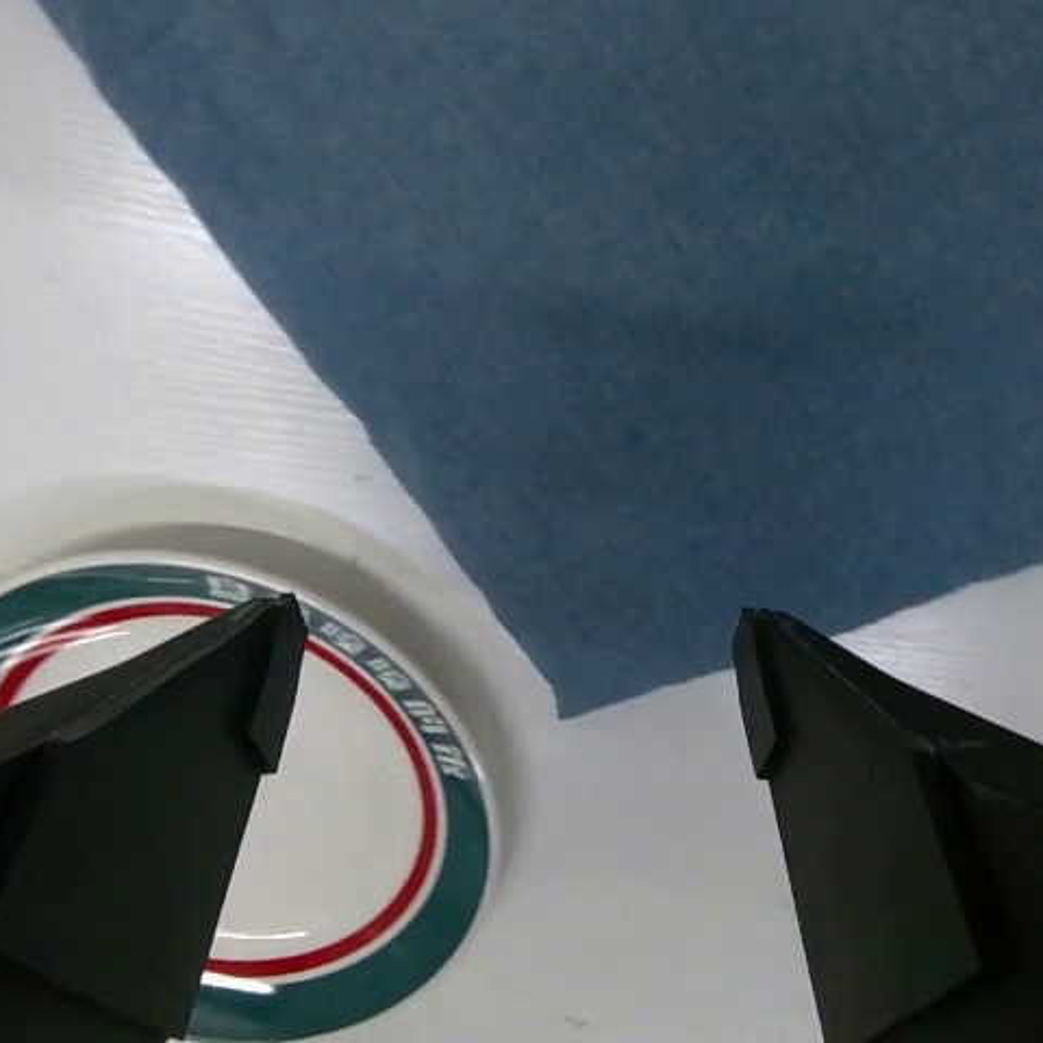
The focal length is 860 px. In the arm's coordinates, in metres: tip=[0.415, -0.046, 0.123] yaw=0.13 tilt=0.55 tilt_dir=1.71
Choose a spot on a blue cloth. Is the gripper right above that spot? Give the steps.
Blue cloth: pixel (820, 309)
Going straight down, the gripper lands at: (532, 470)
Offset right in the picture ≈ 0.078 m
Offset up in the picture ≈ 0.046 m
Picture right, in the arm's axes = (cos(yaw), sin(yaw)) = (cos(0.13), sin(0.13)) = (0.992, 0.130)
Picture up, in the arm's axes = (-sin(yaw), cos(yaw)) = (-0.130, 0.992)
Move = offset right × picture right + offset up × picture up = 0.078 × (0.992, 0.130) + 0.046 × (-0.130, 0.992) = (0.071, 0.056) m
Goal = tip + move = (0.415, -0.046) + (0.071, 0.056) = (0.486, 0.010) m
Distance to move = √(0.071² + 0.056²) = 0.090 m
Lined up (within 0.02 m)? 0.090 ≥ 0.02, so no
